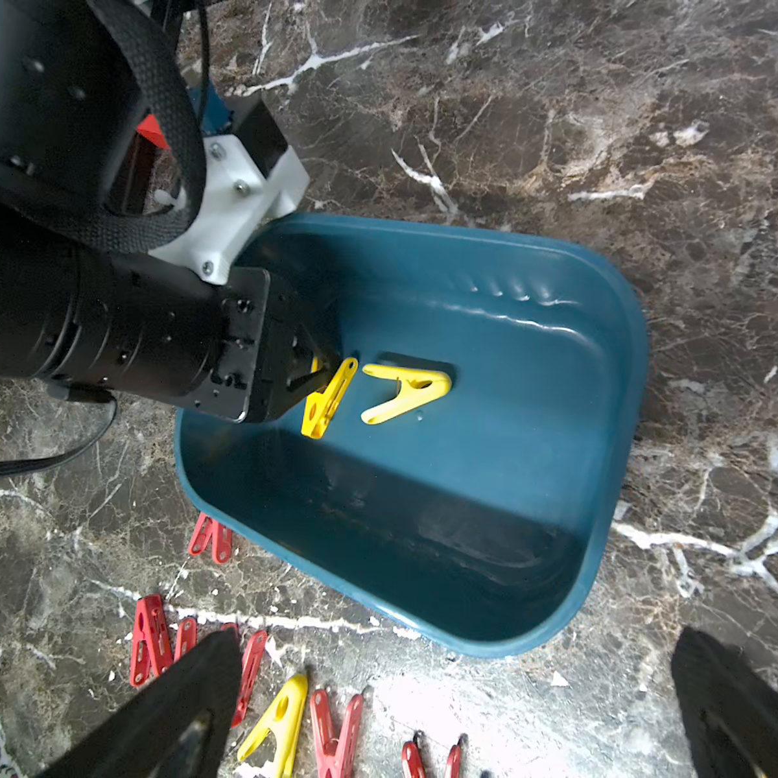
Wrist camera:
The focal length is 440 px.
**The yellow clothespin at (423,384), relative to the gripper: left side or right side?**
left

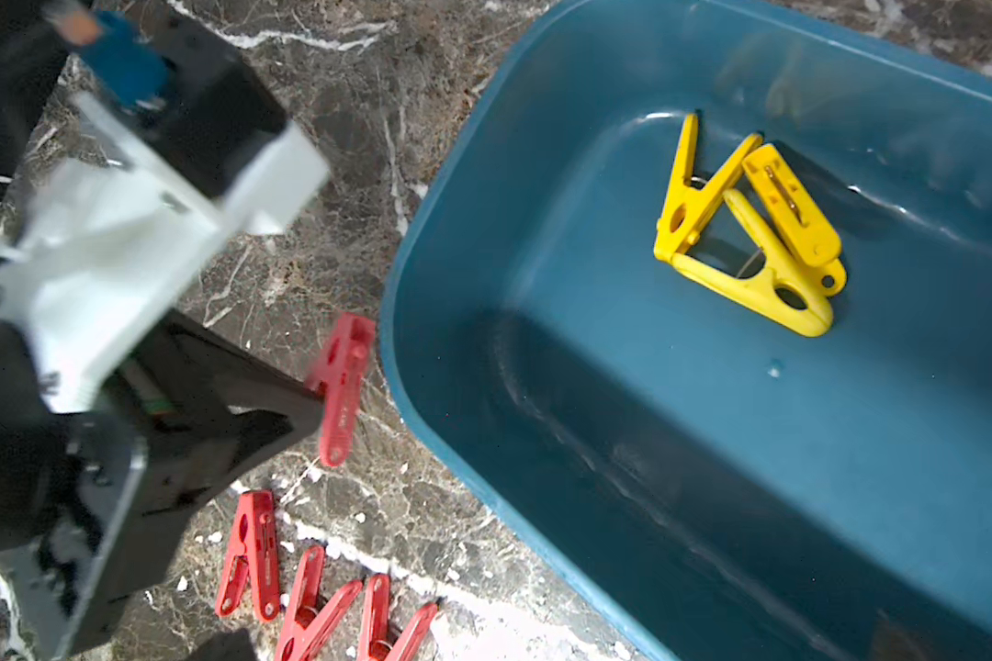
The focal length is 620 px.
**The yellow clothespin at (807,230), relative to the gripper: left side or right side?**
right

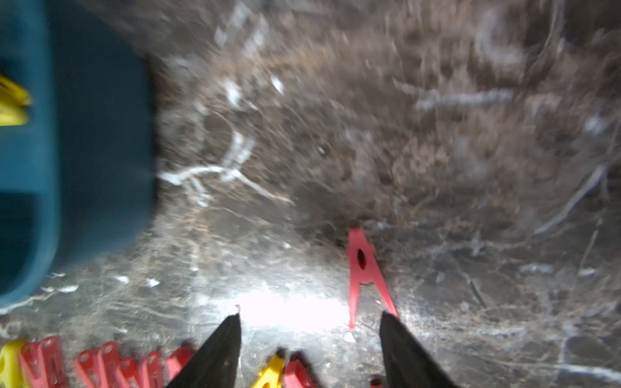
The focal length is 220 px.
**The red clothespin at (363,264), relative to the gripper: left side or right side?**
right

